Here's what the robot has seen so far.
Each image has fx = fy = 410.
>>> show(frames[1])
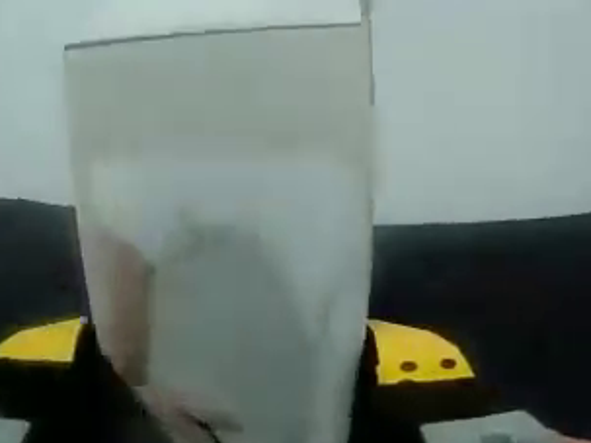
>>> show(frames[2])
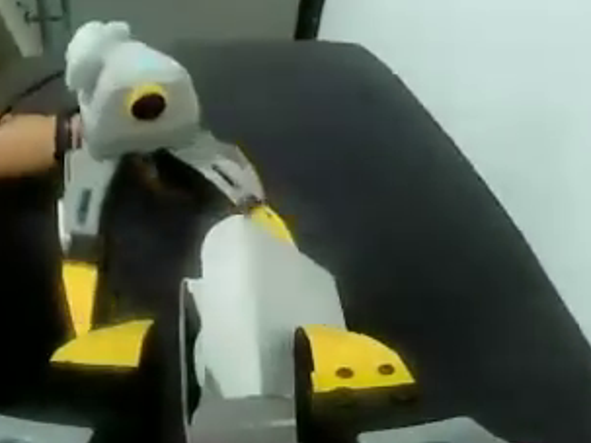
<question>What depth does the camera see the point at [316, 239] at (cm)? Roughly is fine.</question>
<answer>43</answer>
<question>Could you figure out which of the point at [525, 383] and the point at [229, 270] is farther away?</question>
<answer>point at [525, 383]</answer>
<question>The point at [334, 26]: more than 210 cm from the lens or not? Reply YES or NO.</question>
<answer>NO</answer>
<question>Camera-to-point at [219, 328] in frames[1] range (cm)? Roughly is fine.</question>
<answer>8</answer>
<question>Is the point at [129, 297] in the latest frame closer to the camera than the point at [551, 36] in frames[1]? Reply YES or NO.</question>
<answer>YES</answer>
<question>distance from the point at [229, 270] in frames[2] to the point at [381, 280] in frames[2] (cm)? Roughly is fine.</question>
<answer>29</answer>
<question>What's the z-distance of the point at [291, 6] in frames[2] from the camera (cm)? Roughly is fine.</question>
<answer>94</answer>
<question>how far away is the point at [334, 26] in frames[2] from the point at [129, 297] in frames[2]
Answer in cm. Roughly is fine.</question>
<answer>79</answer>
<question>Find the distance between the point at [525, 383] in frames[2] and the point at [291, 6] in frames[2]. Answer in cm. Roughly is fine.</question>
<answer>95</answer>
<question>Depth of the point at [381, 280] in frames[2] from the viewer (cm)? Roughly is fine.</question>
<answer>41</answer>
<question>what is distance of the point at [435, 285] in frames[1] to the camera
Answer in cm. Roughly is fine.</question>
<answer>34</answer>
